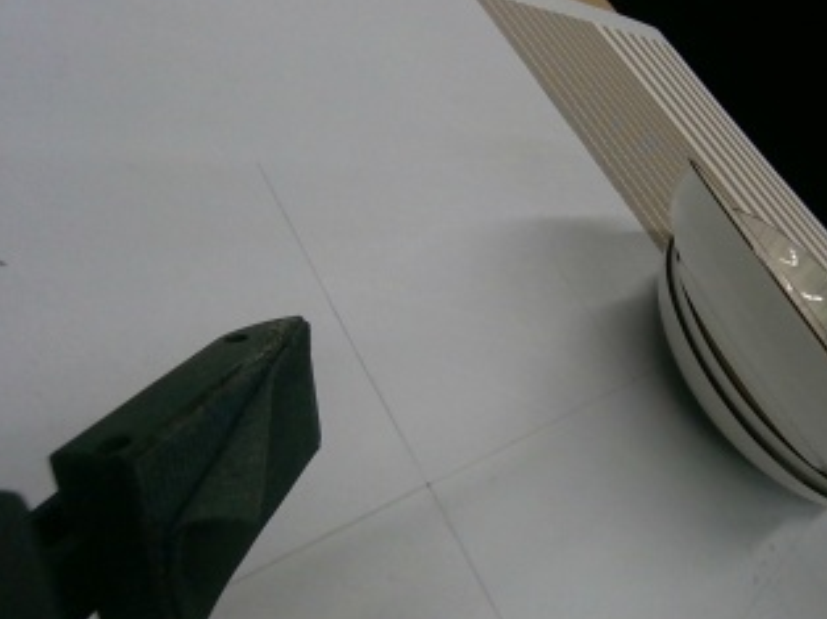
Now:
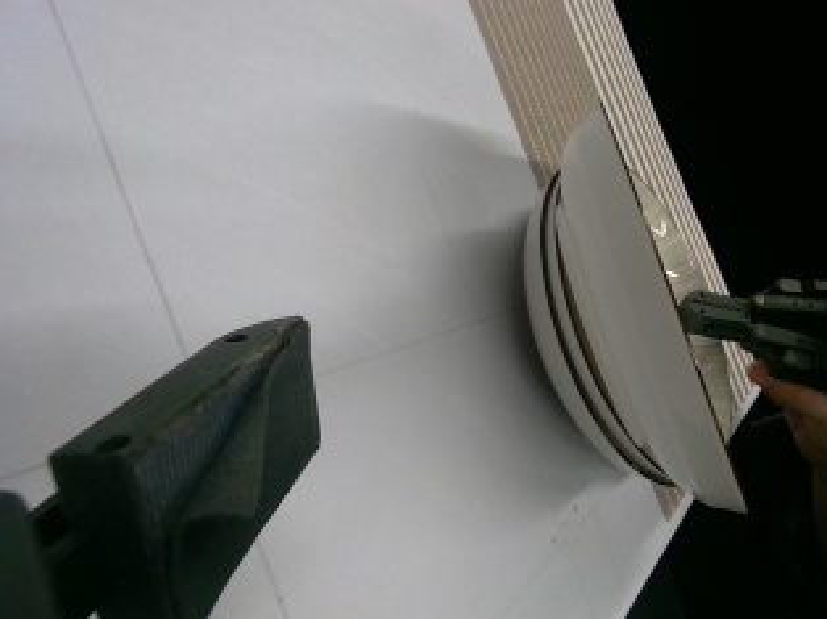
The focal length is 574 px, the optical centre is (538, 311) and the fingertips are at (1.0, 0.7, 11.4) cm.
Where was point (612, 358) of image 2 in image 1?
[764, 387]
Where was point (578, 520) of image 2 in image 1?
[778, 558]
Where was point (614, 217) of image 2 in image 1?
[725, 254]
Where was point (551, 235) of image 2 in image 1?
[680, 289]
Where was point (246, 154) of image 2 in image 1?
[418, 284]
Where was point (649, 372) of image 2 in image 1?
[802, 387]
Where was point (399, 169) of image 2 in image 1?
[534, 266]
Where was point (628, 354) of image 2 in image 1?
[777, 375]
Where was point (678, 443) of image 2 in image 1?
out of view
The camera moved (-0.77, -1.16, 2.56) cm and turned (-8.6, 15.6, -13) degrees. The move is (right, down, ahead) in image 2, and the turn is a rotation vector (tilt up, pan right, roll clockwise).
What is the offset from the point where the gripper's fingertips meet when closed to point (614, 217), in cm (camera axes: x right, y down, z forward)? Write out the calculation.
Match in image 1: (725, 254)
Lens distortion: small
Without the rotation = (725, 254) rotated by (8.6, -15.6, 13) degrees = (583, 196)
Shift in x = 583 - 614 = -31 px
Pixels from centre = 583 - 538 = 45 px
Depth = (focal length * move right - pixels from centre * move ahead) / shift = (574 * (-0.77) - 45 * 2.56) / (-31) = (-441.98 - 115.2) / (-31) = -557.18 / (-31) = 18.0 cm
Right of the camera = (x - centre x) * depth / focal length = (614 - 538) * 18.0 / 574 = 2.4 cm
Down from the camera = (y - centre y) * depth / focal length = (217 - 311) * 18.0 / 574 = -2.9 cm
Offset = (right, down, depth) - fingertips = (2.4, -2.9, 18.0) - (1.0, 0.7, 11.4) = (1.4, -3.6, 6.6) cm
Would closing now pinch that exact spot? no
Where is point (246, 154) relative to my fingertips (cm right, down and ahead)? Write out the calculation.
Match in image 1: (418, 284)
Lens distortion: small, but the parallax is too slight for a reliable depth
Depth by eye ~ 17.7 cm
Right of the camera = (x - centre x) * depth / focal length = (246 - 538) * 17.7 / 574 = -9.0 cm
Down from the camera = (y - centre y) * depth / focal length = (154 - 311) * 17.7 / 574 = -4.8 cm
Offset = (right, down, depth) - fingertips = (-9.0, -4.8, 17.7) - (1.0, 0.7, 11.4) = (-10.0, -5.5, 6.3) cm
Would closing now pinch that exact spot? no
